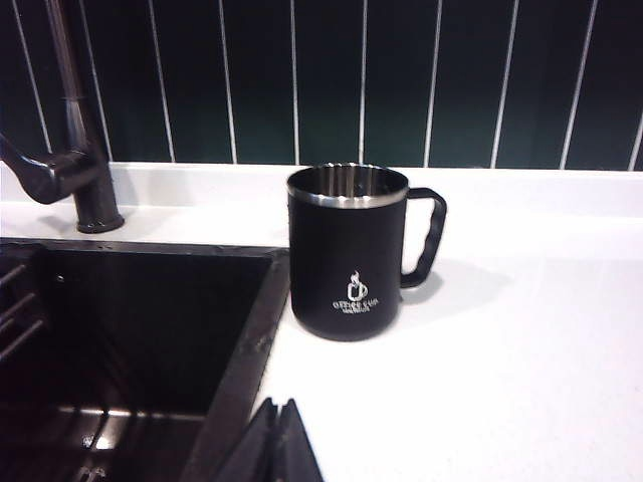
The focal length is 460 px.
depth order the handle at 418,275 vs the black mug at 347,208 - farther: the handle
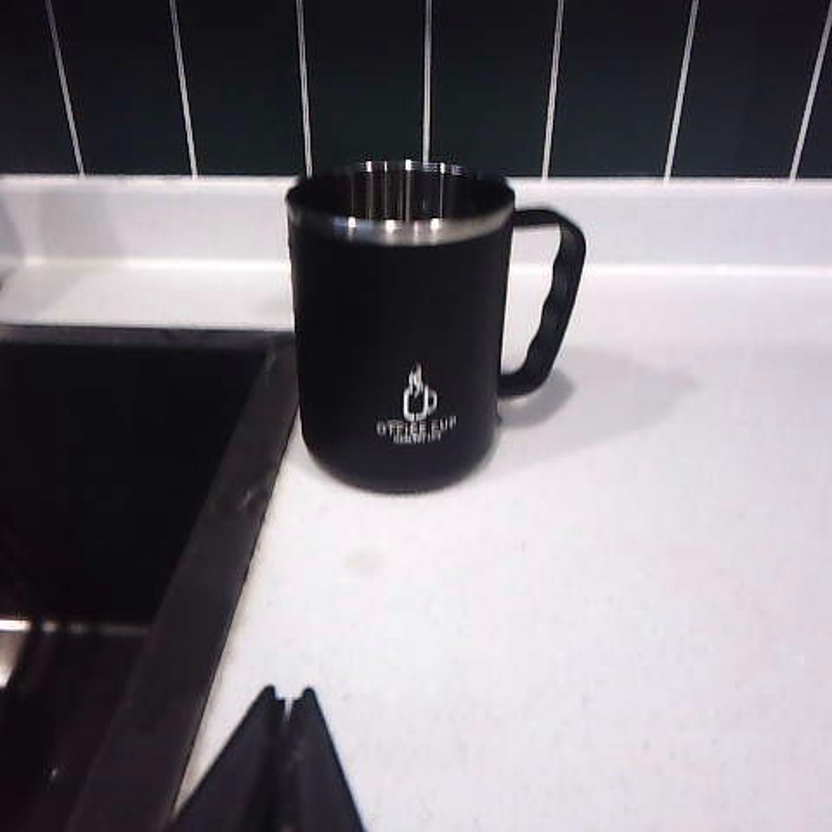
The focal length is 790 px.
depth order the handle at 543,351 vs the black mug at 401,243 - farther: the handle
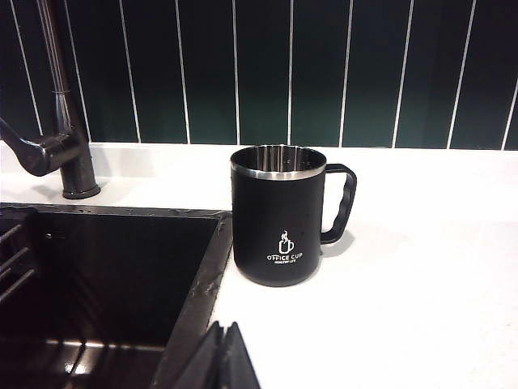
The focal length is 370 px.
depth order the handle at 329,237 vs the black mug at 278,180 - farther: the handle
